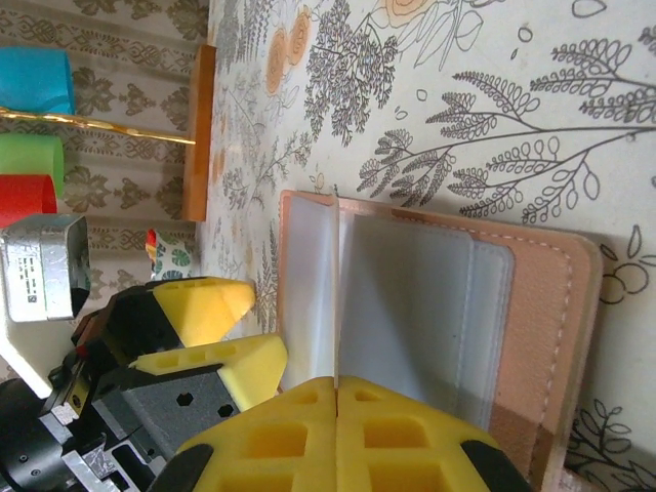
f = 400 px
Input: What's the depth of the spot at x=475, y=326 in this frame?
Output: About 8.8 centimetres
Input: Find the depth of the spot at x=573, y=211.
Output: About 7.3 centimetres
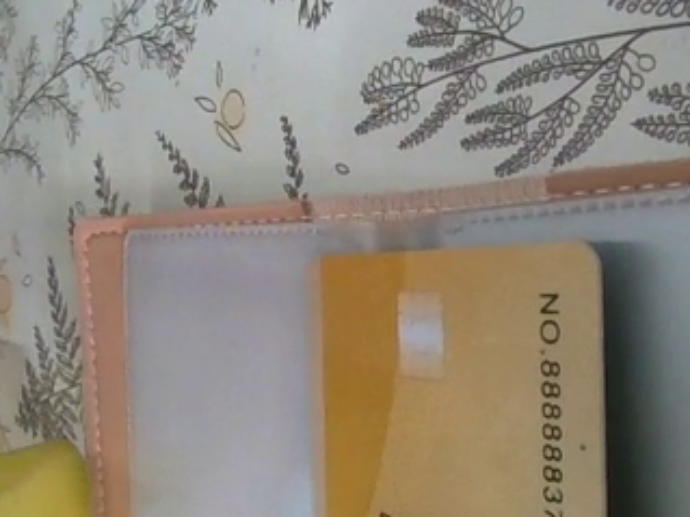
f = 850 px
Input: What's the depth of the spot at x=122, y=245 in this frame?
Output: About 16.9 centimetres
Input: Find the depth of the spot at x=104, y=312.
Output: About 17.2 centimetres
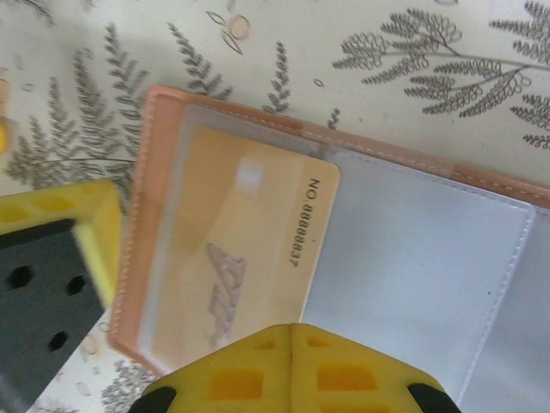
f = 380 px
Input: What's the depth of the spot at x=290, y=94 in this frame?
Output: About 11.6 centimetres
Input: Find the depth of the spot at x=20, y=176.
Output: About 17.4 centimetres
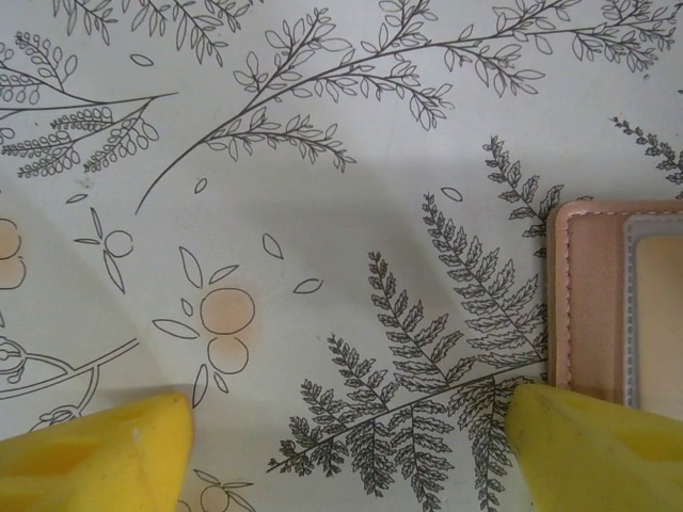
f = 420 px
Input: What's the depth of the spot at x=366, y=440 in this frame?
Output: About 9.4 centimetres
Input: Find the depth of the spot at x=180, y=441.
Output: About 8.7 centimetres
